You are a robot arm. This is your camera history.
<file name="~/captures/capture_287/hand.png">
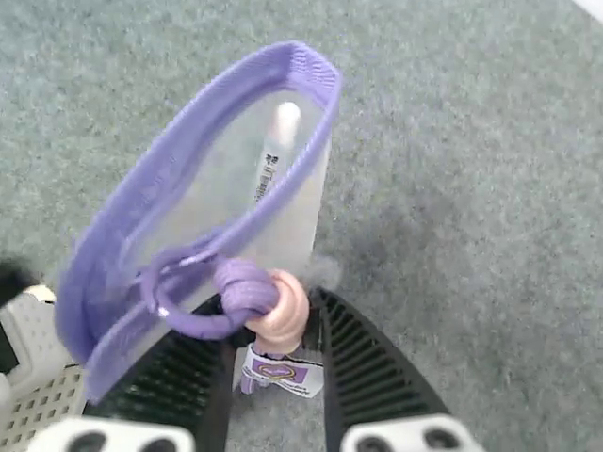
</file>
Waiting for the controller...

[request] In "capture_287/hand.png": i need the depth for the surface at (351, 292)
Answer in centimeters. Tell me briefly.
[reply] Somewhere near 32.4 cm.
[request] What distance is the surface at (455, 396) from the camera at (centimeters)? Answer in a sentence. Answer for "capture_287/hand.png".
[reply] The depth is 31.0 cm.
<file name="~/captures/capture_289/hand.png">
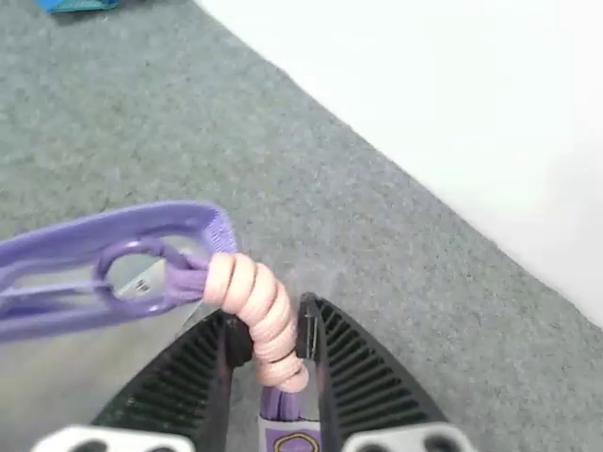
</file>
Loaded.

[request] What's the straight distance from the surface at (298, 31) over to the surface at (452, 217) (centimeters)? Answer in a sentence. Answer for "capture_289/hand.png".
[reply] That's roughly 27.0 cm.
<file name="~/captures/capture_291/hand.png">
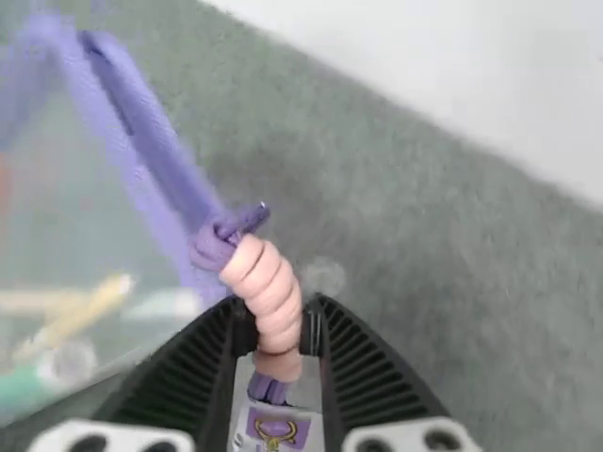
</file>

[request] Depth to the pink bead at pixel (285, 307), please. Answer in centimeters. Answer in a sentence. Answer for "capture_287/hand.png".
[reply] It's roughly 10.6 cm from the lens.
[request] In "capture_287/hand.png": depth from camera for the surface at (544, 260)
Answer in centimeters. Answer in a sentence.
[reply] The surface at (544, 260) sits about 33.9 cm away.
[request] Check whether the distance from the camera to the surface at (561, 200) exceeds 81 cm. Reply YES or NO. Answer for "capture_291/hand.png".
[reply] NO
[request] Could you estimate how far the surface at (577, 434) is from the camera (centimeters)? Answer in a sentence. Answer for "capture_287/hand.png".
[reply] Its depth is about 30.8 cm.
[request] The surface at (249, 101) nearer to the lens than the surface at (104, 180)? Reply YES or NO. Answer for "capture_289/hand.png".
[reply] NO
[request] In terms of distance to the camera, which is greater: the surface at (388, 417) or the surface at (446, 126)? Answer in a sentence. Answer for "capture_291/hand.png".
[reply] I'd go with the surface at (446, 126).
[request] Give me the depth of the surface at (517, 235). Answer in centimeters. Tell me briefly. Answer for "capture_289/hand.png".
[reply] Close to 47.6 cm.
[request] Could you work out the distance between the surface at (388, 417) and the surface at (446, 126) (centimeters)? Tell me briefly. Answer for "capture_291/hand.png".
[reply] 35.8 cm
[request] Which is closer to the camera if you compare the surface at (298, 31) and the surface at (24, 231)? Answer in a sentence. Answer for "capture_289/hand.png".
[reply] The surface at (24, 231) is nearer.
